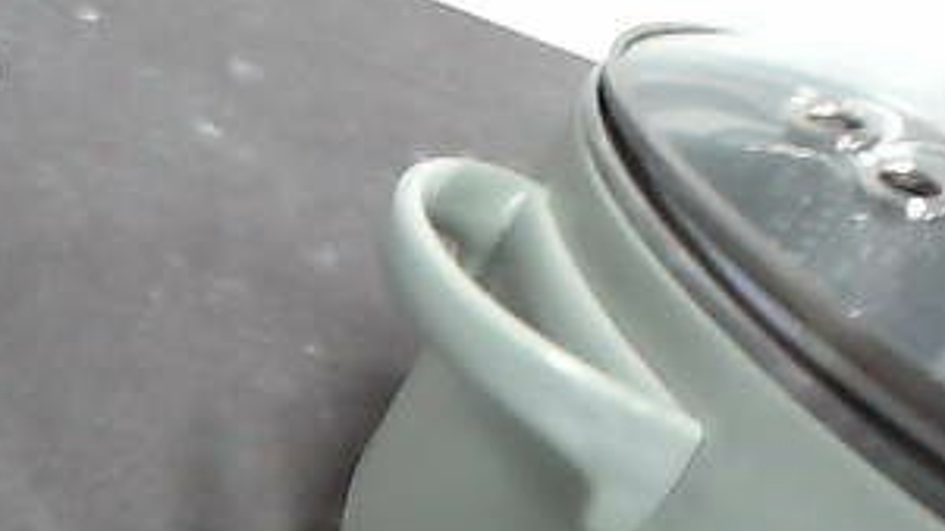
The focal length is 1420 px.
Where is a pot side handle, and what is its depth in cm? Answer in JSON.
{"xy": [610, 425], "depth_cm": 20.2}
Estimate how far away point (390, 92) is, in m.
0.62
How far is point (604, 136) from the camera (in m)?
0.24
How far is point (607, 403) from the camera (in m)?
0.20
